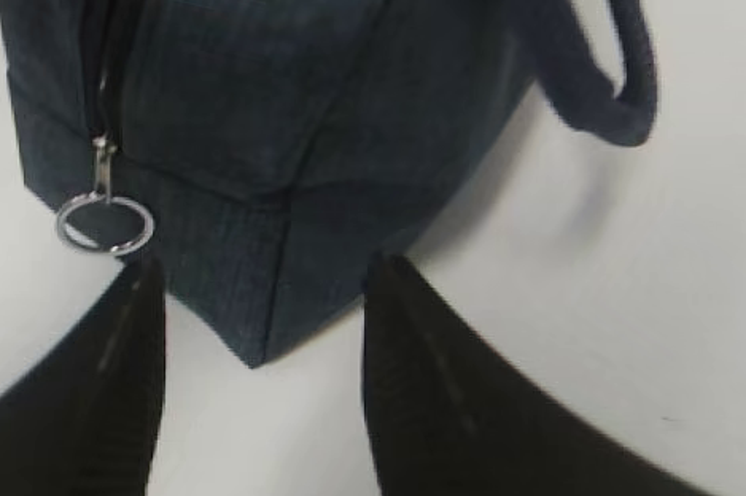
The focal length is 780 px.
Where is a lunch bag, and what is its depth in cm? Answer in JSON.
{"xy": [282, 10], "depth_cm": 16.3}
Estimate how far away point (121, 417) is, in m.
0.089
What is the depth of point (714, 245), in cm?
31.3
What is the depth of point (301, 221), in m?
0.228
